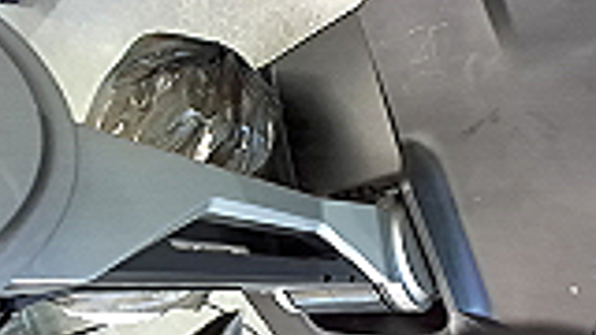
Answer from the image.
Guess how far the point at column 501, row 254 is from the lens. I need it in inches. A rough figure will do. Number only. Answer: 13
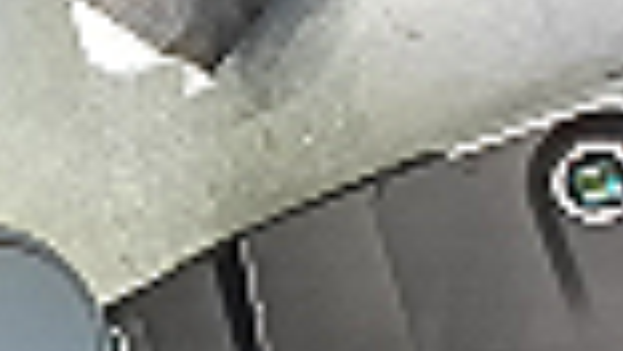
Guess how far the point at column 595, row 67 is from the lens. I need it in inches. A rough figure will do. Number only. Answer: 31
